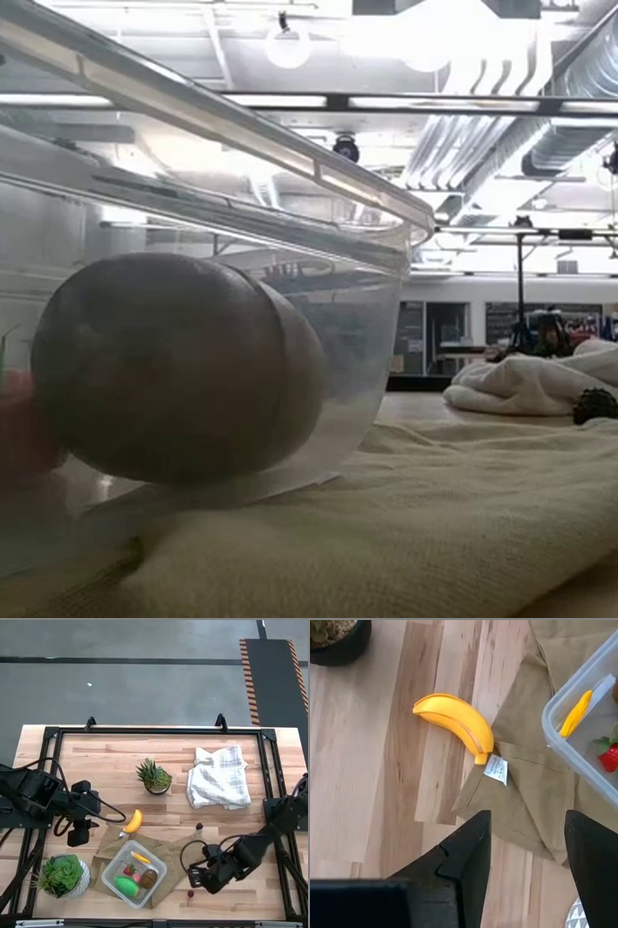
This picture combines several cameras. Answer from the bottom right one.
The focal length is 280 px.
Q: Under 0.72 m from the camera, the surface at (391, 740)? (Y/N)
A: Y
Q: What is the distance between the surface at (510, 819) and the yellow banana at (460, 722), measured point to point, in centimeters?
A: 11.8 cm
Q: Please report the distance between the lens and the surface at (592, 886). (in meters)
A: 0.075 m
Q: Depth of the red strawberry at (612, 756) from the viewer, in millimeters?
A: 284 mm
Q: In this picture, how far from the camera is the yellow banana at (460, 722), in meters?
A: 0.293 m
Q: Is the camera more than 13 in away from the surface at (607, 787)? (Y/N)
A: N
